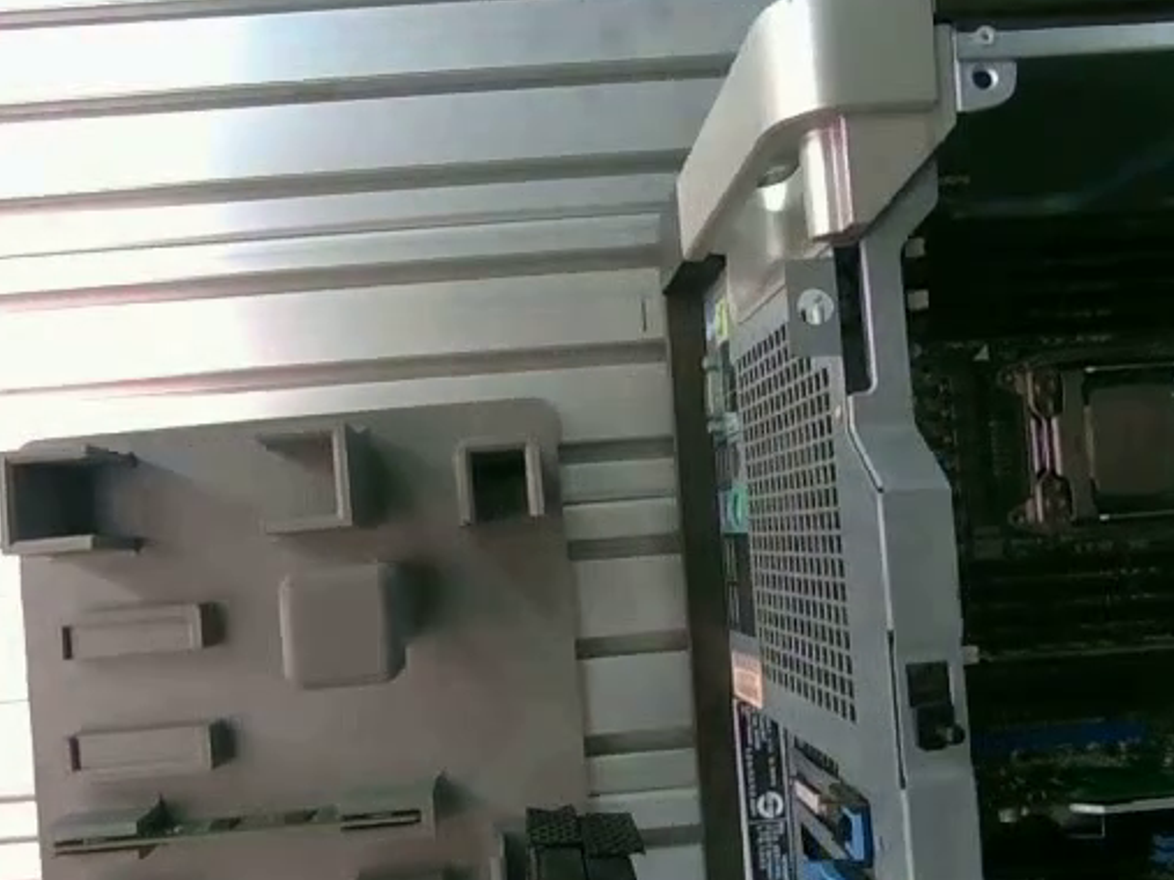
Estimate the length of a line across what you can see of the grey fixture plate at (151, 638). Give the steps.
Physical size ≈ 21.5 cm
Edge pixels: (32, 704), (573, 653)
Apparent size = sqrt((573 - 32)^2 + (704 - 653)^2) = 543 px
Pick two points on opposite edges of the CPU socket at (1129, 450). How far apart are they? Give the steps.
Physical size ≈ 6.7 cm
Edge pixels: (1121, 351), (1135, 520)
Apparent size = sqrt((1135 - 1121)^2 + (520 - 351)^2) = 170 px
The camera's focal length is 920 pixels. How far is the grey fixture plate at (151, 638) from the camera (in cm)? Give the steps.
Depth = focal length * physical size / apparent size = 920 * 21.5 / 543 = 36.4 cm
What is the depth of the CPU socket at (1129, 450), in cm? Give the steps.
Depth = focal length * physical size / apparent size = 920 * 6.7 / 170 = 36.3 cm
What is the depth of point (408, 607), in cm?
36.6
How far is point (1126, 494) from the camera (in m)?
0.356
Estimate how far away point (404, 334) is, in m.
0.377
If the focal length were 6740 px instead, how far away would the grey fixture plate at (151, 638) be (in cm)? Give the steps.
Depth = focal length * physical size / apparent size = 6740 * 21.5 / 543 = 266.9 cm
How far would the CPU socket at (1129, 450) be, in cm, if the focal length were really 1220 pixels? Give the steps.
Depth = focal length * physical size / apparent size = 1220 * 6.7 / 170 = 48.1 cm
